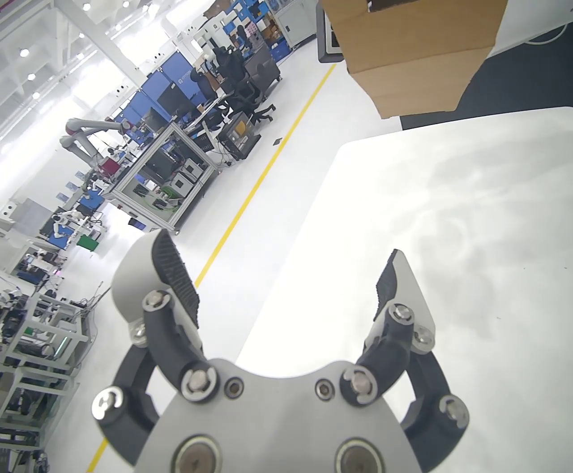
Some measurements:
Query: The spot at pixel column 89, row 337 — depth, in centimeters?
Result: ~276.4 cm
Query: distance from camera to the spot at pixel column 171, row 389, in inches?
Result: ~60.1 in
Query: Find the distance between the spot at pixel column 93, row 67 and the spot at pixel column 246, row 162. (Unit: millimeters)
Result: ~6737 mm
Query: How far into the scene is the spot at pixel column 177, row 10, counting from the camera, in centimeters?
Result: ~559.6 cm
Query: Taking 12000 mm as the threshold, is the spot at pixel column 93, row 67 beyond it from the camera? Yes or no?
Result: no
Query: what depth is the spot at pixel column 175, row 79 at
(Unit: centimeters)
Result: ~620.9 cm
